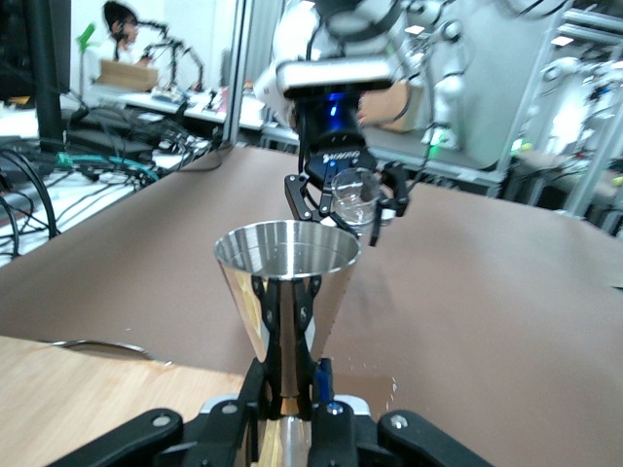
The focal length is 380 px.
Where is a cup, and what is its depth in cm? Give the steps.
Location: (355, 187)
Edges: (354, 169), (359, 233)
Apparent size = √((359 − 354)² + (233 − 169)²) = 64 px
Actual size ≈ 6.4 cm
Depth = focal length × actual size / apparent size = 380 × 6.4 / 64 = 38.0 cm
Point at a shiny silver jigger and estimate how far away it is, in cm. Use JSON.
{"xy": [286, 268], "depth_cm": 15.1}
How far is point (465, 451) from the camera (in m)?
0.096
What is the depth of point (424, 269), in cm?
64.1
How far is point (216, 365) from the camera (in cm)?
34.6
